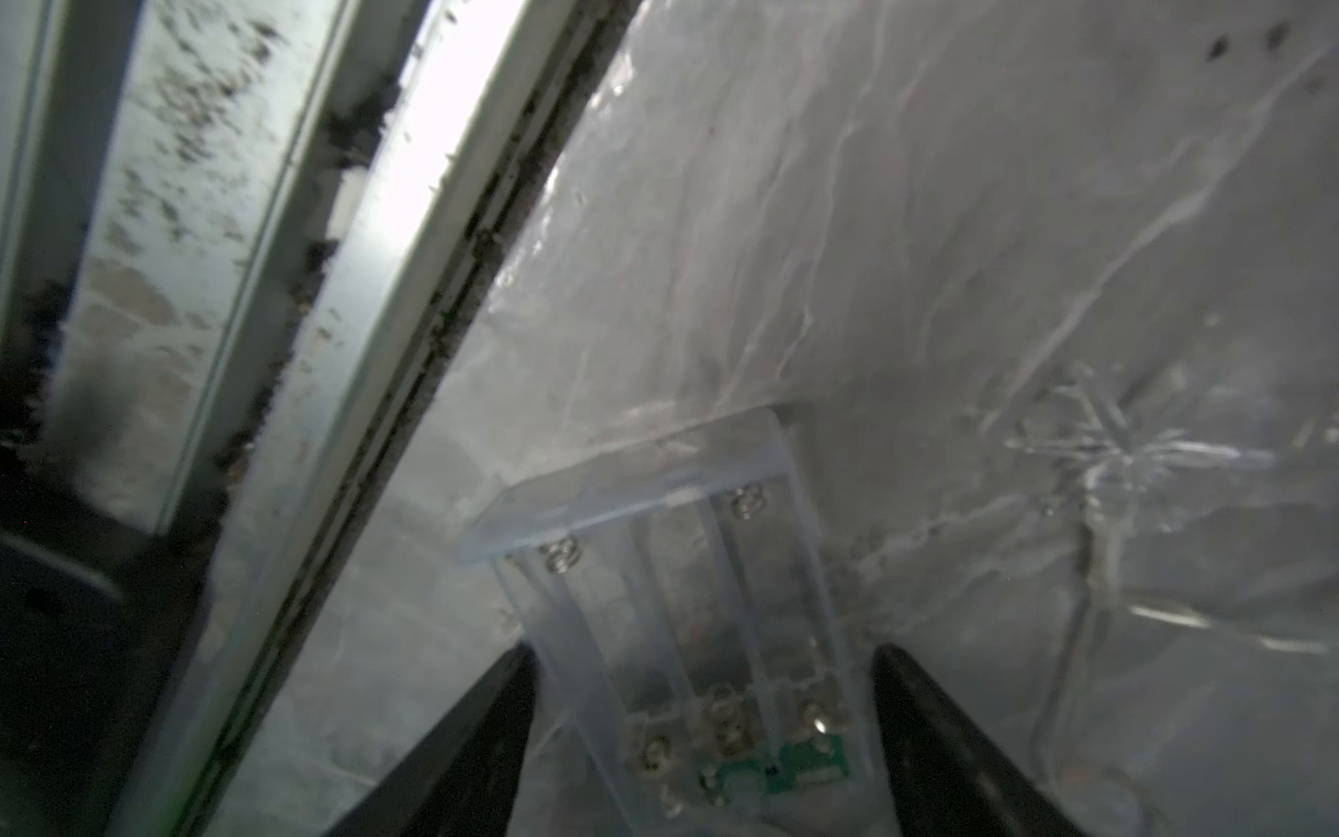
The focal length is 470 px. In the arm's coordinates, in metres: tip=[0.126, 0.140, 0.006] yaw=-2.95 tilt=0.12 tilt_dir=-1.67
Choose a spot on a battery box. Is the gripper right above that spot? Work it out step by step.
Battery box: at (653, 550)
Going straight down, the gripper lands at: (694, 674)
Gap right in the image ≈ -0.008 m
Gap up in the image ≈ 0.028 m
Image right, in the arm's axes = (cos(yaw), sin(yaw)) = (cos(-2.95), sin(-2.95)) = (-0.982, -0.190)
Image up, in the arm's axes = (-sin(yaw), cos(yaw)) = (0.190, -0.982)
Move = gap right · image right + gap up · image up = -0.008 · (-0.982, -0.190) + 0.028 · (0.190, -0.982) = (0.013, -0.026) m
Goal = tip + move = (0.126, 0.140) + (0.013, -0.026) = (0.139, 0.114) m
Length of the move = √(0.013² + (-0.026)²) = 0.029 m
Lined up (within 0.02 m)? 0.029 ≥ 0.02, so no
